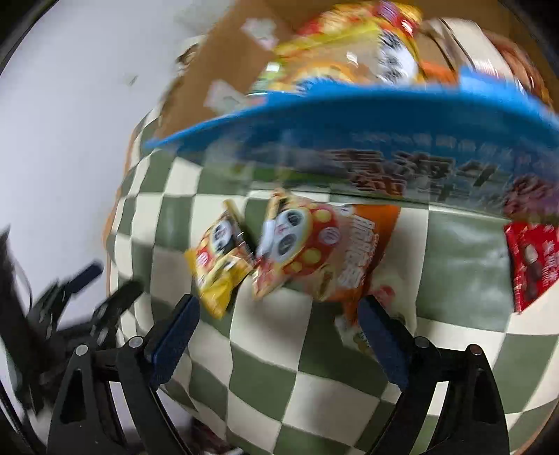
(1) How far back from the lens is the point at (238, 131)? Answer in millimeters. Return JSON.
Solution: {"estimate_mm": 78}
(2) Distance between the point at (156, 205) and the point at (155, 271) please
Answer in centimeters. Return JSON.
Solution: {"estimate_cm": 10}
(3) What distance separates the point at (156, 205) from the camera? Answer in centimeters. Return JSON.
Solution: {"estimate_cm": 28}
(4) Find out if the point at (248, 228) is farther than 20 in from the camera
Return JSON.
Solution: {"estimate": false}
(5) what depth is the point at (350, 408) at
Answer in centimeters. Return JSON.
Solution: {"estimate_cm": 13}
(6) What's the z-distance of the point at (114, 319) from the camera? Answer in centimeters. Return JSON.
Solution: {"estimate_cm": 10}
